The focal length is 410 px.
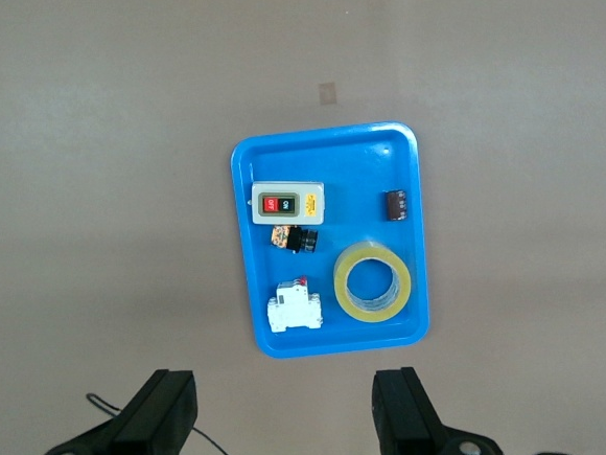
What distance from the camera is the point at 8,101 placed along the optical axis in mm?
601

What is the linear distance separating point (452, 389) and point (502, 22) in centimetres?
56.3

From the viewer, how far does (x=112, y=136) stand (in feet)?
1.984

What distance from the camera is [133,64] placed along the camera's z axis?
58.9cm

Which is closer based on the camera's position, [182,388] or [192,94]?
[182,388]

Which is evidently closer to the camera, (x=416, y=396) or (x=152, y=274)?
(x=416, y=396)

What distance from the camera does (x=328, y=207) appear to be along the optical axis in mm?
612

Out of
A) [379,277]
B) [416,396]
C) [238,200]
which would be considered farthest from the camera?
[379,277]

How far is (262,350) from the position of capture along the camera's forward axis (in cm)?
61.6

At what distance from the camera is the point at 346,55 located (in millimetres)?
581

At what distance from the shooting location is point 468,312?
2.075 feet

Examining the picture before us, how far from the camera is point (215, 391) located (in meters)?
0.661

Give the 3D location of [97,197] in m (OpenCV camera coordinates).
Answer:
(-0.311, -0.046, 0.618)

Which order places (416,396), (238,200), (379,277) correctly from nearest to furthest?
(416,396) < (238,200) < (379,277)

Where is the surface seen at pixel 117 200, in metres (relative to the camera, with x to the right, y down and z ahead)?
(-0.281, -0.041, 0.618)

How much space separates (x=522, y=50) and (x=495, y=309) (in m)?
0.386

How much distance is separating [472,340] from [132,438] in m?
0.600

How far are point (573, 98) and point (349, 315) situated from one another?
0.453 metres

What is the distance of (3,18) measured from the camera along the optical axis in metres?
0.584

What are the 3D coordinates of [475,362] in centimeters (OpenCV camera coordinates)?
(28.1, 21.9, 64.4)

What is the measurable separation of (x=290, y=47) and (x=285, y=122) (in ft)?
0.343

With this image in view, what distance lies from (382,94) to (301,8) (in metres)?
0.165

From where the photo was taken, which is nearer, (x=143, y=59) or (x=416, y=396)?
(x=416, y=396)
